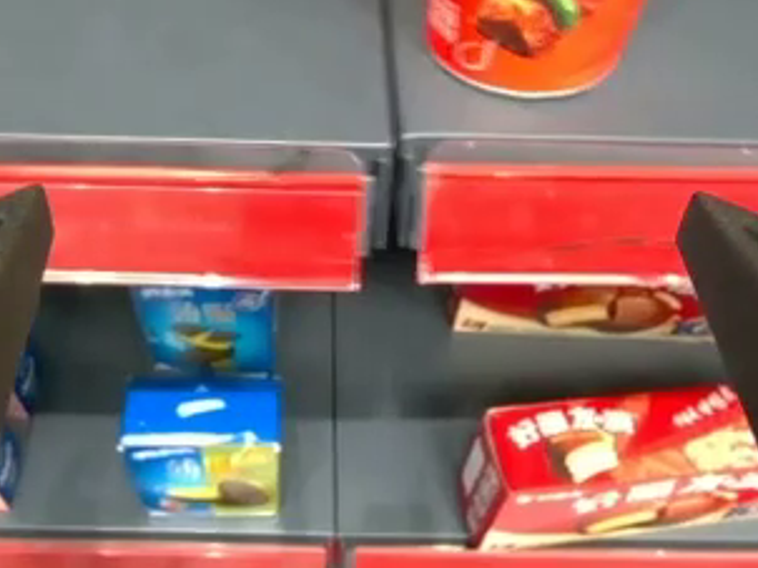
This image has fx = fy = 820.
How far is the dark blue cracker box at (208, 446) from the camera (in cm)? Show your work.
True size ≈ 9.7 cm
Opposite edges: (119, 446), (279, 446)
Apparent size = 279 - 119 = 160 px
Depth = focal length * true size / apparent size = 820 * 9.7 / 160 = 49.7 cm
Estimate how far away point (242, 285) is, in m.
0.274
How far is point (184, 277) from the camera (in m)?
0.273
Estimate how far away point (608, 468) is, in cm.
51.1
